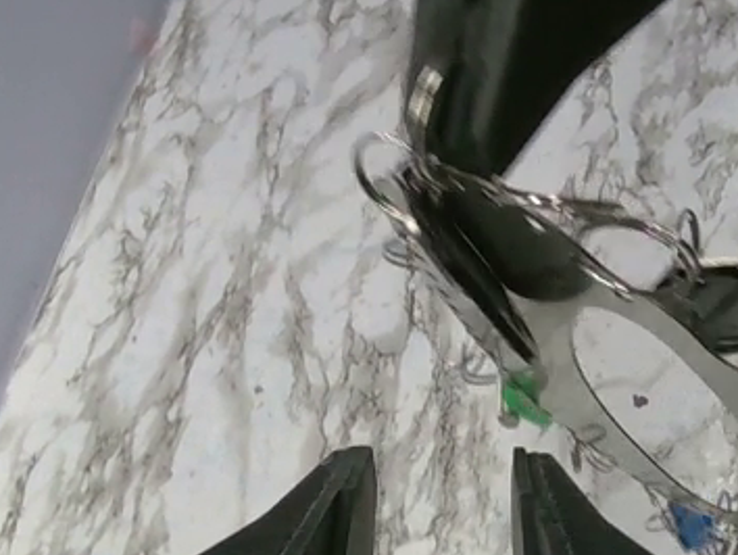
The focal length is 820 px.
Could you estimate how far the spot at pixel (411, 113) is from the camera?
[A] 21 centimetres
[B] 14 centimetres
[B]
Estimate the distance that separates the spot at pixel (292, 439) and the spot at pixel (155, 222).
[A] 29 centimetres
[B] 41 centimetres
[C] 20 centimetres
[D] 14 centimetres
[A]
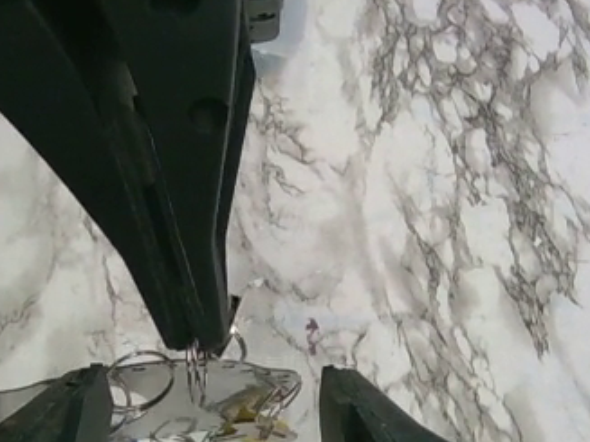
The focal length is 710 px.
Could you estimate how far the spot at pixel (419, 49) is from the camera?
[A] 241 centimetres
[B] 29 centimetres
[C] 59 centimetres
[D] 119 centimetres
[C]
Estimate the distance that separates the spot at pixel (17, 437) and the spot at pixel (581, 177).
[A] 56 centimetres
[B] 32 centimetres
[A]
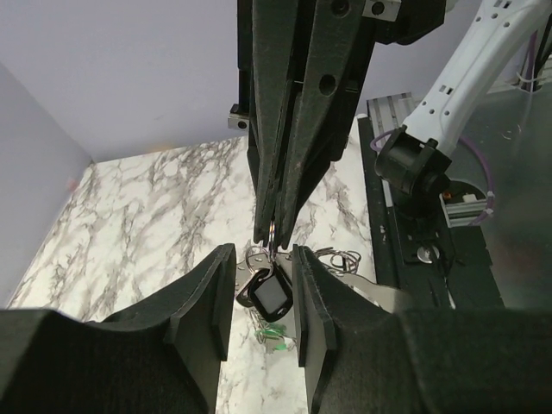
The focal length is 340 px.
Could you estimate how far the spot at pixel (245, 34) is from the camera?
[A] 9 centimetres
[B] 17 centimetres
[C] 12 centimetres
[B]
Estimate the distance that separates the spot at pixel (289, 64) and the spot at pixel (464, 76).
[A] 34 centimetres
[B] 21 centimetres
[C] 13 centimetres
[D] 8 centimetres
[A]
